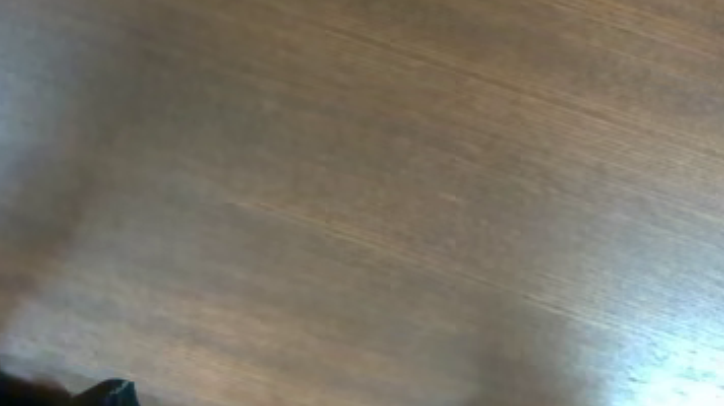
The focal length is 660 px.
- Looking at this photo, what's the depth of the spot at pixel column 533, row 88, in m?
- 0.324 metres
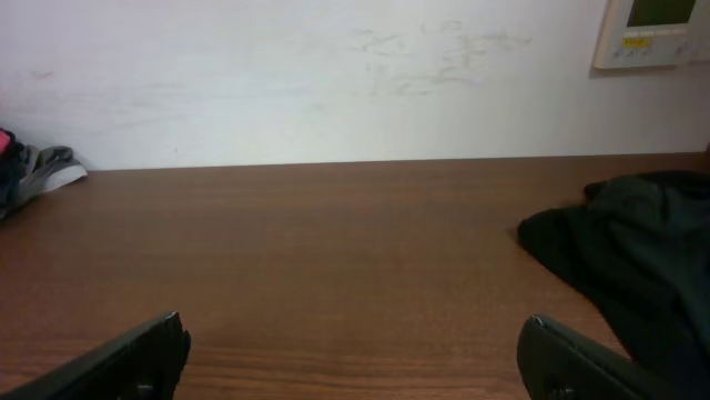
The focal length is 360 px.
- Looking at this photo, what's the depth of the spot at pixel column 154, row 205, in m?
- 0.533 metres
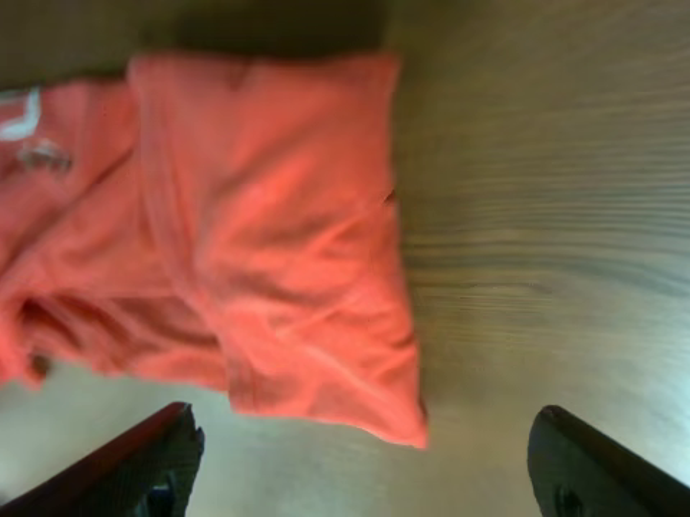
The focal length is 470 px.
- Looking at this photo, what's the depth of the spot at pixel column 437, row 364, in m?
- 0.224 metres
